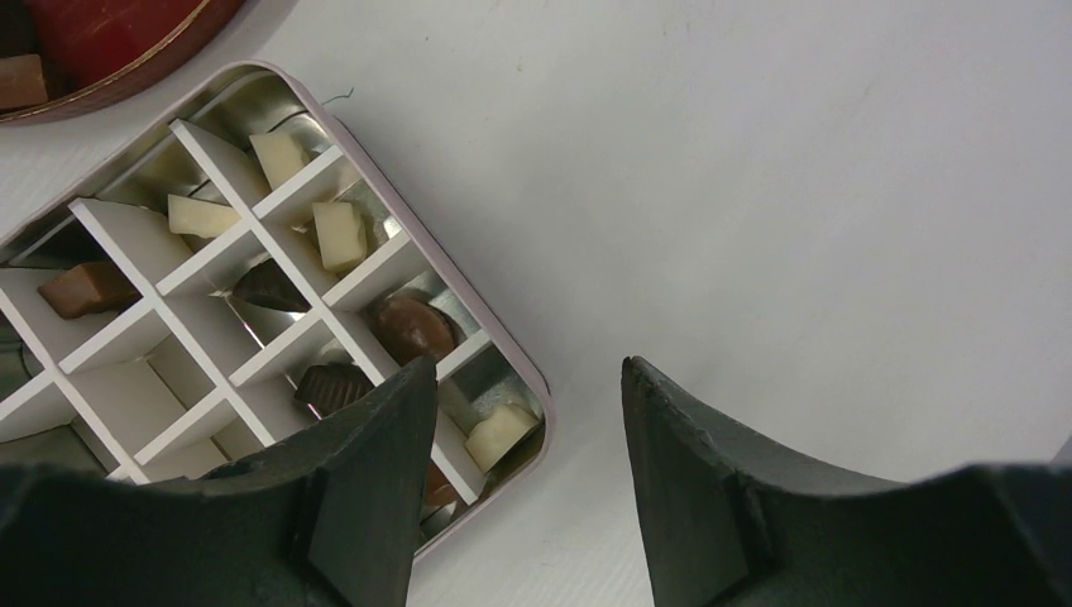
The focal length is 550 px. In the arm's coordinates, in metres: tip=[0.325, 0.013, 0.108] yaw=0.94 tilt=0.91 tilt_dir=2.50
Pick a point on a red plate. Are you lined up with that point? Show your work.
Red plate: pixel (116, 43)
Going straight down, the gripper lands at: (525, 353)
Offset right in the image ≈ -0.184 m
Offset up in the image ≈ 0.135 m
Image right, in the arm's axes = (cos(yaw), sin(yaw)) = (cos(0.94), sin(0.94)) = (0.590, 0.808)
Image up, in the arm's axes = (-sin(yaw), cos(yaw)) = (-0.808, 0.590)
Move = offset right × image right + offset up × image up = -0.184 × (0.590, 0.808) + 0.135 × (-0.808, 0.590) = (-0.218, -0.069) m
New position = tip + move = (0.325, 0.013) + (-0.218, -0.069) = (0.107, -0.056) m
Distance to move = √((-0.218)² + (-0.069)²) = 0.229 m
Lined up (within 0.02 m)? 0.229 ≥ 0.02, so no
